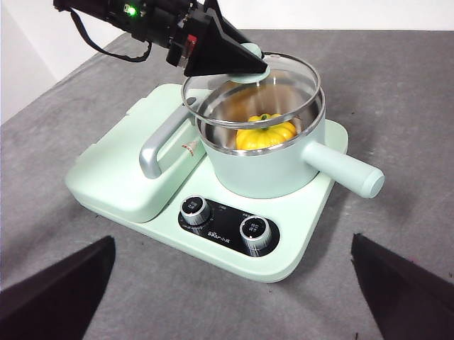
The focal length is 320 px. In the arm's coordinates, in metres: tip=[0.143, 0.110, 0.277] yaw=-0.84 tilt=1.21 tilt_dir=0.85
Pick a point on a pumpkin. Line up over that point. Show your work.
Pumpkin: pixel (264, 134)
Where the gripper would land: below the image
Gap right in the image: about -0.001 m
Gap up in the image: about 0.251 m
Image right, in the arm's axes = (cos(yaw), sin(yaw)) = (cos(-0.84), sin(-0.84)) = (0.667, -0.745)
Image up, in the arm's axes = (-sin(yaw), cos(yaw)) = (0.745, 0.667)
Move = gap right * image right + gap up * image up = -0.001 * (0.667, -0.745) + 0.251 * (0.745, 0.667) = (0.186, 0.168) m
New position = tip + move = (0.143, 0.110) + (0.186, 0.168) = (0.329, 0.278) m
Length of the move = sqrt(0.186^2 + 0.168^2) = 0.251 m
Lined up before moving (within 0.02 m)? 0.251 >= 0.02, so no
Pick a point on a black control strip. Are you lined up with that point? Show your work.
Black control strip: pixel (225, 227)
Where the gripper would land: below the image
Gap right in the image: about -0.067 m
Gap up in the image: about 0.158 m
Image right, in the arm's axes = (cos(yaw), sin(yaw)) = (cos(-0.84), sin(-0.84)) = (0.667, -0.745)
Image up, in the arm's axes = (-sin(yaw), cos(yaw)) = (0.745, 0.667)
Move = gap right * image right + gap up * image up = -0.067 * (0.667, -0.745) + 0.158 * (0.745, 0.667) = (0.073, 0.155) m
New position = tip + move = (0.143, 0.110) + (0.073, 0.155) = (0.216, 0.265) m
Length of the move = sqrt(0.073^2 + 0.155^2) = 0.171 m
Lined up (within 0.02 m)? 0.171 >= 0.02, so no
